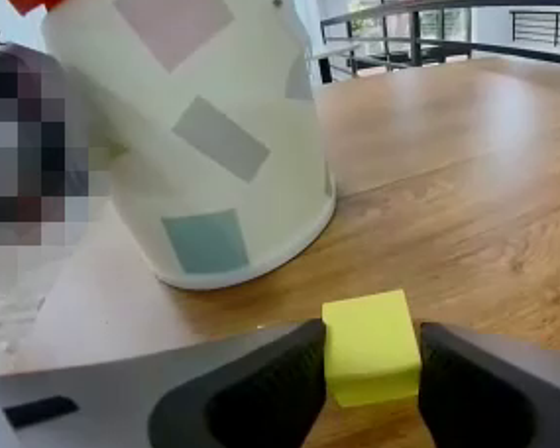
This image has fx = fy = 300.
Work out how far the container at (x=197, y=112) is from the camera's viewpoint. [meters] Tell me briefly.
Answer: The container at (x=197, y=112) is at a depth of 0.154 m.
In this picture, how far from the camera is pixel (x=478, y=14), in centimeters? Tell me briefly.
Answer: In camera coordinates, pixel (x=478, y=14) has a depth of 511.5 cm.
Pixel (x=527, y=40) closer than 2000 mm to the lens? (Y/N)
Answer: N
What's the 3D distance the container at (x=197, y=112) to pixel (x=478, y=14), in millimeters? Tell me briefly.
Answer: A string stretched from the container at (x=197, y=112) to pixel (x=478, y=14) would measure 8586 mm.
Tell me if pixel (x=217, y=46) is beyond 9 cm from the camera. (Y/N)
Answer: Y
